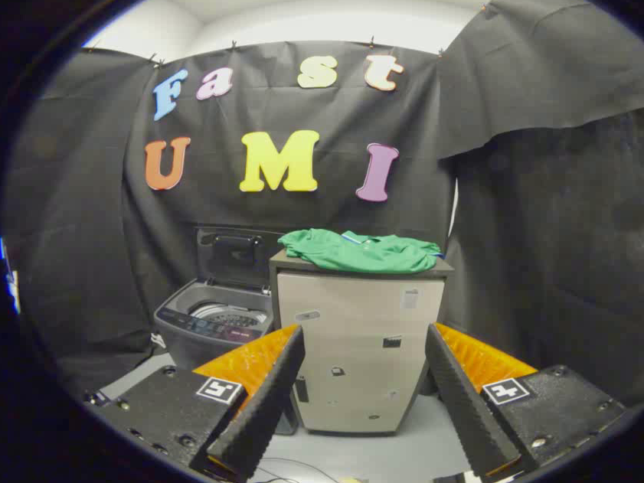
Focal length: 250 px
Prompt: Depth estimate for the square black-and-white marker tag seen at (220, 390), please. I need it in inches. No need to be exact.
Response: 3 inches

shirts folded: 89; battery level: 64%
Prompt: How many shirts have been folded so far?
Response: So far, 89 shirts have been folded.

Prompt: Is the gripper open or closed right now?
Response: The gripper is open, with a wide gap between its two fingers.

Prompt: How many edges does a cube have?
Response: Twelve edges.

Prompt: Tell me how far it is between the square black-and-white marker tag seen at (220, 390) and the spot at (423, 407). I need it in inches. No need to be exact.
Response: 44 inches

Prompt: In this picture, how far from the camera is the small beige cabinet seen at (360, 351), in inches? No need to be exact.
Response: 22 inches

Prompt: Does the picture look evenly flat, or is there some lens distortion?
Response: There is clear fisheye distortion, with dark, curved edges around the view.

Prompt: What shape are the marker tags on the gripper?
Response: They are square.

